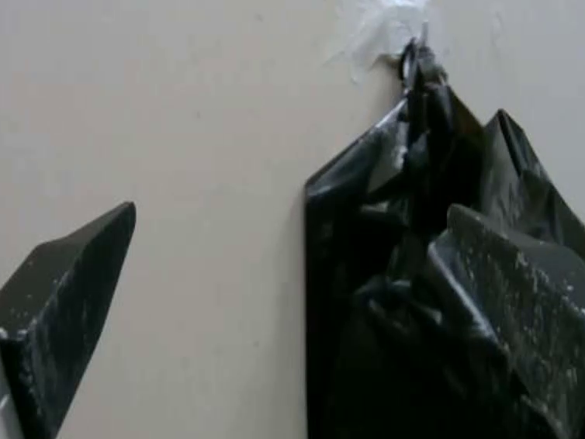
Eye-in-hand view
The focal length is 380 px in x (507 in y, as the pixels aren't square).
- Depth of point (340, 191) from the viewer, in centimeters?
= 38.7
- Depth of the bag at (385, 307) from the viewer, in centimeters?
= 38.3
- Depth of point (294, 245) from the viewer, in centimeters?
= 42.5
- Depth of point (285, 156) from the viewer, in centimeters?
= 41.9
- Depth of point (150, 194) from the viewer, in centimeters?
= 37.0
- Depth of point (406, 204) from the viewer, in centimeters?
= 39.2
